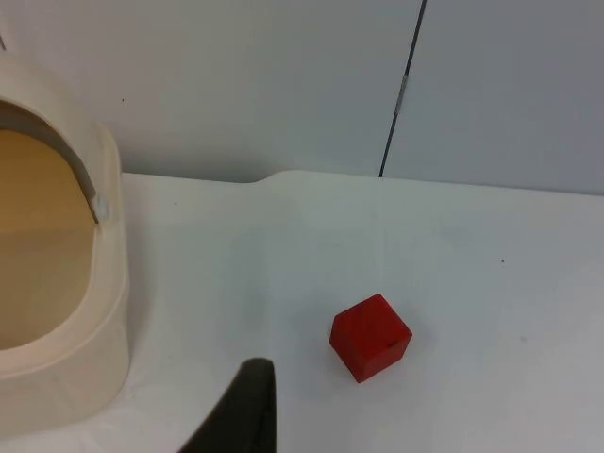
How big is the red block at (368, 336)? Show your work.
Actual size ≈ 6.7 cm
Edges: (339, 357), (397, 316)
Size in pixels = √((397 - 339)² + (357 - 316)²) = 71 px
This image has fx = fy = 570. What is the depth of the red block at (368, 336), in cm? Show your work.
Distance from the camera = focal length · actual size / size in pixels = 570 · 6.7 / 71 = 53.8 cm
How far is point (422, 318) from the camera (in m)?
0.576
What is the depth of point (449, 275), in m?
0.613
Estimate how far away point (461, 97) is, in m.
0.597
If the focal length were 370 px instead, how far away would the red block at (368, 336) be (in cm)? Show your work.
Distance from the camera = focal length · actual size / size in pixels = 370 · 6.7 / 71 = 34.9 cm
